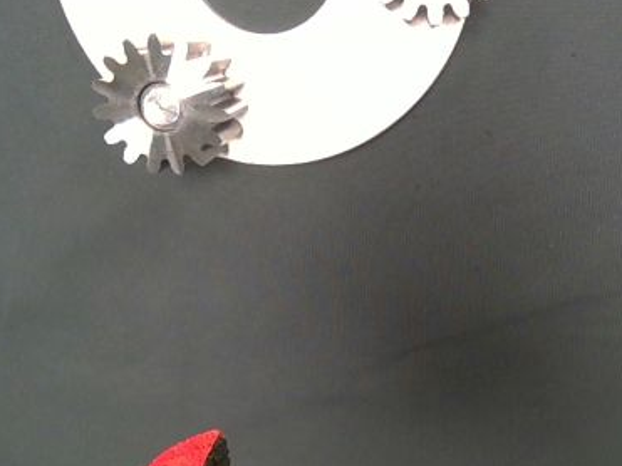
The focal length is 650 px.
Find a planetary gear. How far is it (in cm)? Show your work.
Pixel: (175, 108)
Opposite edges: (145, 49), (194, 161)
Span in the image = sqrt((194 - 145)^2 + (161 - 49)^2) = 122 px
Physical span ≈ 3.4 cm
Depth = focal length * physical span / span in the image = 650 * 3.4 / 122 = 18.1 cm
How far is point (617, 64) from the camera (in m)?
0.21
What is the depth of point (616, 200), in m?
0.23
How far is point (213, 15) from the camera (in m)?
0.20
